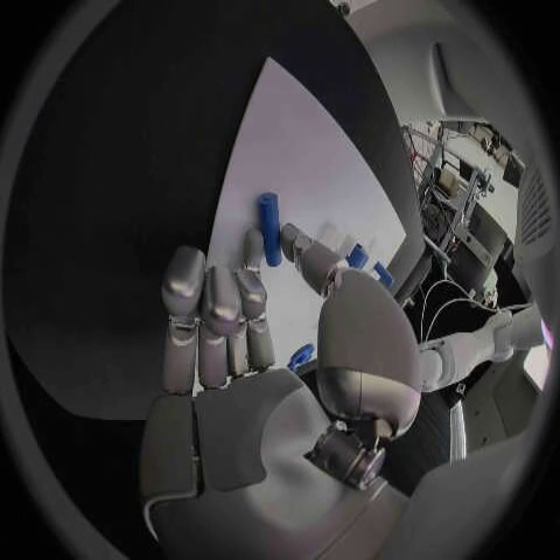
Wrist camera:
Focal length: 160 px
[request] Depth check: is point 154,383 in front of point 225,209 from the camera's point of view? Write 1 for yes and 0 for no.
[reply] 0
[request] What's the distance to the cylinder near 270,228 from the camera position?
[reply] 121 millimeters
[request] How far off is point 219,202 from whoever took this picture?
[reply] 100 millimeters
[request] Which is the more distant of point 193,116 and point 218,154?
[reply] Point 218,154
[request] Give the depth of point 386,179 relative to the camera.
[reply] 162 millimeters
